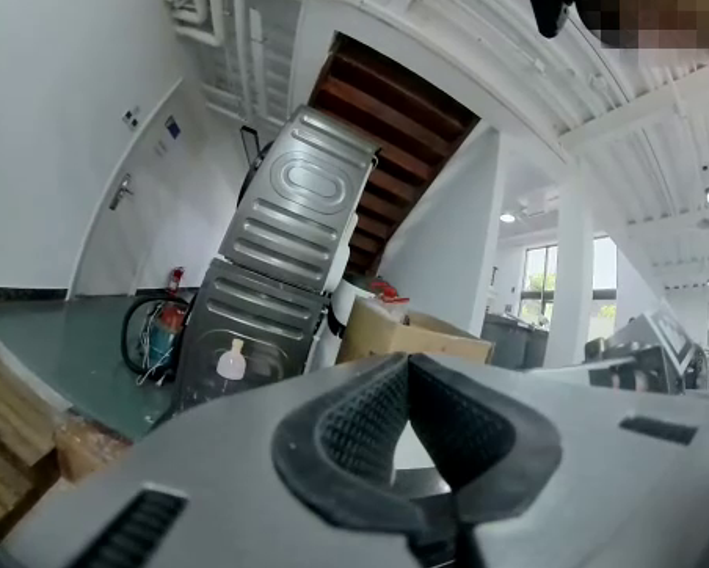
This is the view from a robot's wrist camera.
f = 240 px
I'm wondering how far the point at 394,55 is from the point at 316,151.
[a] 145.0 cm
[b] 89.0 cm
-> [b] 89.0 cm
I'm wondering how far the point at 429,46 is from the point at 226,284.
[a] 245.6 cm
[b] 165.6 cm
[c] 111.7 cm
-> [b] 165.6 cm
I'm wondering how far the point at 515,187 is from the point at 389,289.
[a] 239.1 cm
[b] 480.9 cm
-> [a] 239.1 cm
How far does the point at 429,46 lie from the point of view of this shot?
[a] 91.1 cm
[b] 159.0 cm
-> [a] 91.1 cm
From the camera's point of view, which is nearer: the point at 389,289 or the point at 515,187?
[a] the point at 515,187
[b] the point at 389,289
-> [b] the point at 389,289
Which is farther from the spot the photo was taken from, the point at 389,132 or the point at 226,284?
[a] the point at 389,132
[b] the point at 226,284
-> [a] the point at 389,132
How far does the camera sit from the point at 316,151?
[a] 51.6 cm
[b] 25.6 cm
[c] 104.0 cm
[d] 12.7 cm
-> [c] 104.0 cm
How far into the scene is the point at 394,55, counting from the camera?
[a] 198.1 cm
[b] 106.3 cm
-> [b] 106.3 cm
